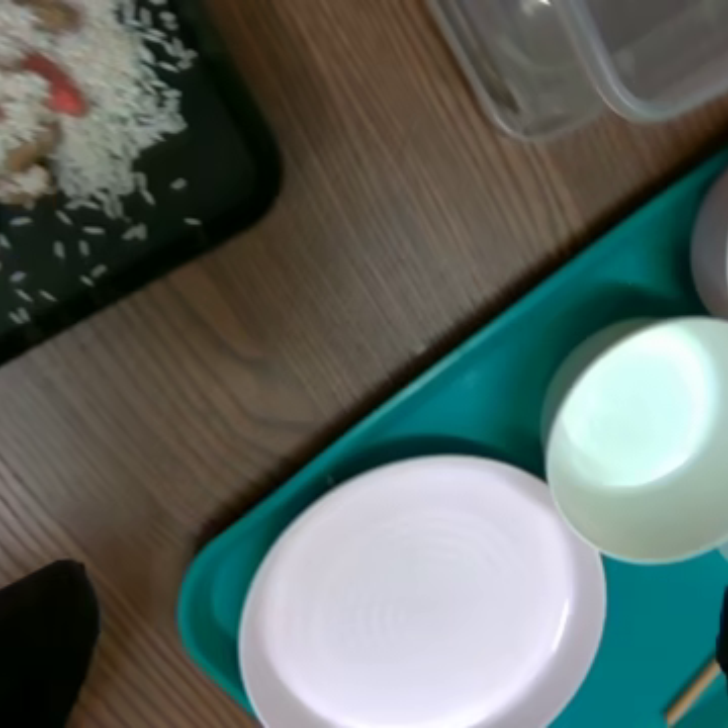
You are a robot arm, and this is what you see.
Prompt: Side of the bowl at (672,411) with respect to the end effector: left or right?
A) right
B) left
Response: A)

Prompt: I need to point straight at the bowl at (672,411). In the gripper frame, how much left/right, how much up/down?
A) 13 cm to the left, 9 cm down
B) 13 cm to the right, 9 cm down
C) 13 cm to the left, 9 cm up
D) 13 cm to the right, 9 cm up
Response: B)

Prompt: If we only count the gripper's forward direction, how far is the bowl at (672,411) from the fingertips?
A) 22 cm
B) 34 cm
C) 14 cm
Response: A)

